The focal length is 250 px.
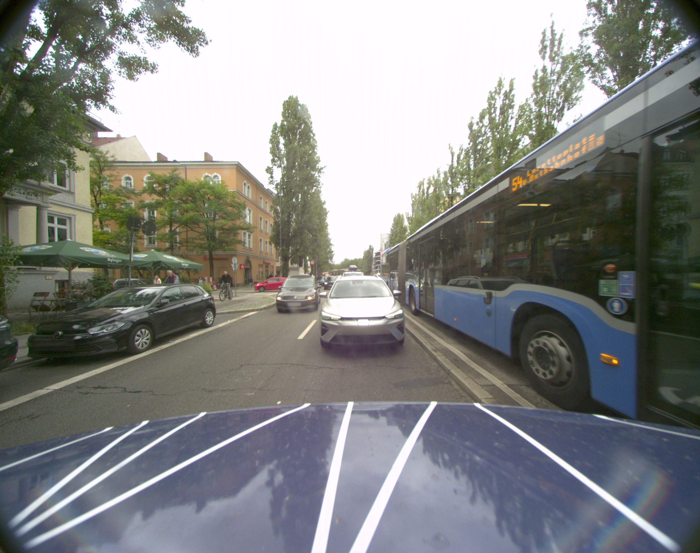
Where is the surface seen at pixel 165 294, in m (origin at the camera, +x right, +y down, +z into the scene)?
(-4.73, 0.39, 6.27)

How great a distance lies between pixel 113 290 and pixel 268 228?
126ft

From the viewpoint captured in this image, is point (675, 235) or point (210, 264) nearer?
point (675, 235)

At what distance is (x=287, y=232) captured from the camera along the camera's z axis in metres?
33.5

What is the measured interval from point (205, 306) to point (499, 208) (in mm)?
7977

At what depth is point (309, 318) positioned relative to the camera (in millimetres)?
9823

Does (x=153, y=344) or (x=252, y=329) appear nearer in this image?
(x=153, y=344)

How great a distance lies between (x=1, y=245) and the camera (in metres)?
6.57

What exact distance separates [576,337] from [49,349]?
761cm

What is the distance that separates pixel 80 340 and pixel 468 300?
6.94 m

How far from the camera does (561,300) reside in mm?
2322

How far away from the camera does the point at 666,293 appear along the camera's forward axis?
2.81 m

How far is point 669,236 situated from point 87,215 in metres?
23.4

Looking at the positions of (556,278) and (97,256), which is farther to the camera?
(97,256)

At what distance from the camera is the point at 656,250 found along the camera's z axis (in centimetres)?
316

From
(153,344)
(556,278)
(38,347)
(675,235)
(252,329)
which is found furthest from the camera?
(252,329)

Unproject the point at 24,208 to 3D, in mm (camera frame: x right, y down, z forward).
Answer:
(-15306, -3326, 11500)

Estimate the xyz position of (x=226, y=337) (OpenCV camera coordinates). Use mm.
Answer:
(-3552, 1668, 6993)

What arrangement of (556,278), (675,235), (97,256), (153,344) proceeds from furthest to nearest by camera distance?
(97,256)
(153,344)
(675,235)
(556,278)

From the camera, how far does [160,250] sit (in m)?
27.2

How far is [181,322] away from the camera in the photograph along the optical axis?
21.0 feet

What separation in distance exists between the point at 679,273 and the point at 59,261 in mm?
13874

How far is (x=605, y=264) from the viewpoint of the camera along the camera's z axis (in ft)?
6.57
